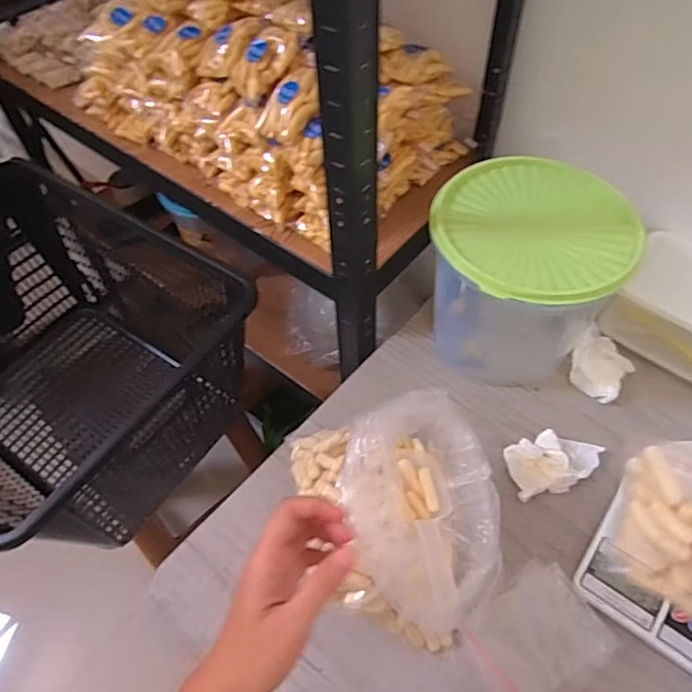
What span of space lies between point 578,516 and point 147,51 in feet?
2.529

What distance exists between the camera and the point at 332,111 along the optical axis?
0.464m

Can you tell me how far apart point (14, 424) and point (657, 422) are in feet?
3.422

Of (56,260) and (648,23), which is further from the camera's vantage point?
(56,260)

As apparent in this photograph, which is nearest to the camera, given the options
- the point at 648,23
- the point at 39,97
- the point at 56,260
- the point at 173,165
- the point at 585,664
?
the point at 585,664

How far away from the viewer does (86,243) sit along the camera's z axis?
42.93 inches

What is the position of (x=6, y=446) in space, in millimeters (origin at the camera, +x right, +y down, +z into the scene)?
(-605, 178, 958)

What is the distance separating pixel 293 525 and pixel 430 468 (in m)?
0.217

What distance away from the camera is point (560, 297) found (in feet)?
1.615

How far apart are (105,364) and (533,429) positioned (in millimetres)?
795

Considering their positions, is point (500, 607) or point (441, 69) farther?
point (441, 69)

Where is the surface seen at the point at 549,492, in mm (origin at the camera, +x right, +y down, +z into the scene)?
(219, 158, 579)

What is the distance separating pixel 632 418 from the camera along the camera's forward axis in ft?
2.056

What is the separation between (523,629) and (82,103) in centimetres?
96.2

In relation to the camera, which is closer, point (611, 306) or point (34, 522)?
point (34, 522)

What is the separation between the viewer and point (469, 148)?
2.513 ft

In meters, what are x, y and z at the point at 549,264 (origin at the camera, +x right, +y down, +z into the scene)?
(0.201, -0.081, 0.532)

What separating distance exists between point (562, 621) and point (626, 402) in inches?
10.76

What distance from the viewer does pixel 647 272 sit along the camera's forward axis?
0.638 metres

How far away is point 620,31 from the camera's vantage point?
65.3 centimetres

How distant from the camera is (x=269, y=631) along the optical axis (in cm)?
29.1

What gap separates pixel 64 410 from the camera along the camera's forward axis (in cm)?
100.1

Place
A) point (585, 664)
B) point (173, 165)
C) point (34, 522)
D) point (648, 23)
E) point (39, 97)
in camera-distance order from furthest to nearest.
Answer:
point (39, 97), point (173, 165), point (648, 23), point (34, 522), point (585, 664)
